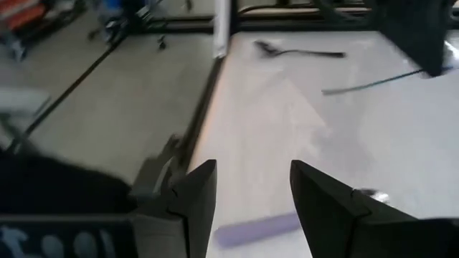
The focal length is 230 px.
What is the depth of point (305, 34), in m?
0.501
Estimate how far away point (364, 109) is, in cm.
32.5
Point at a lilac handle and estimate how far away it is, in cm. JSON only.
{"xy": [234, 235], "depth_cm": 21.2}
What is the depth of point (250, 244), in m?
0.213
